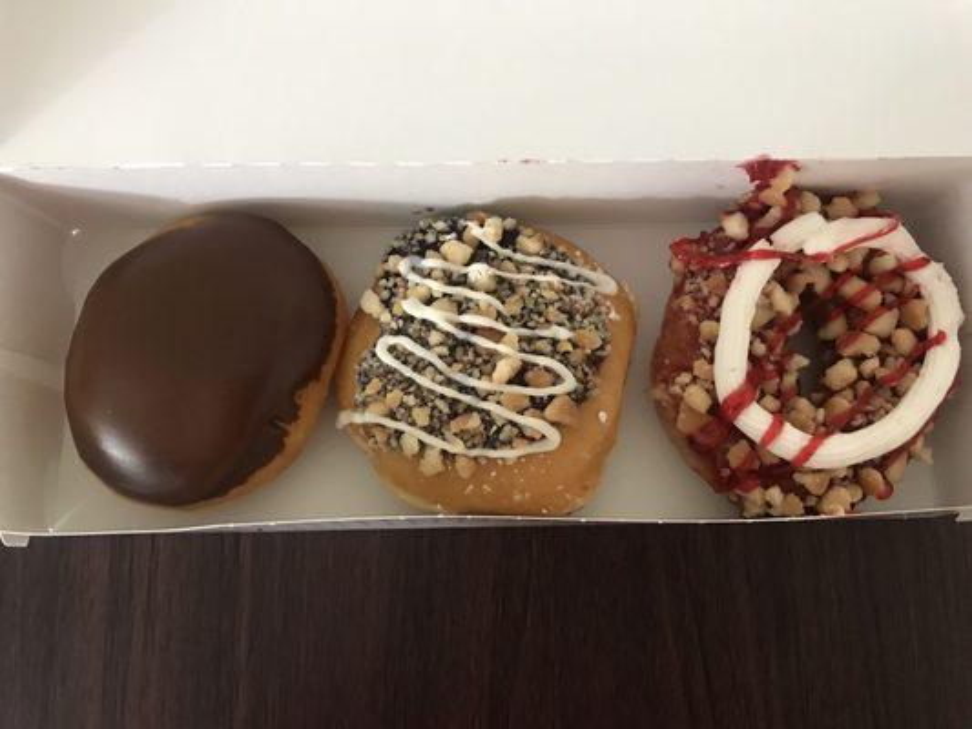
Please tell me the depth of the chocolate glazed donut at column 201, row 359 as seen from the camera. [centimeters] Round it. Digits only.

48

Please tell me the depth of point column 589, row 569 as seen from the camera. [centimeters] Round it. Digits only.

48

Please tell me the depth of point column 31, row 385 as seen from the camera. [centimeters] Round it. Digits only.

51

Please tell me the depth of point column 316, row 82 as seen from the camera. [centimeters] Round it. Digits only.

49

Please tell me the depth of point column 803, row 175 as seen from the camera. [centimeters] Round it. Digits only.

50

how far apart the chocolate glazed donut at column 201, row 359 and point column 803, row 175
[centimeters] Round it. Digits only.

19

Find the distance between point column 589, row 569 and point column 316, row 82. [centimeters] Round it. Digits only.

17

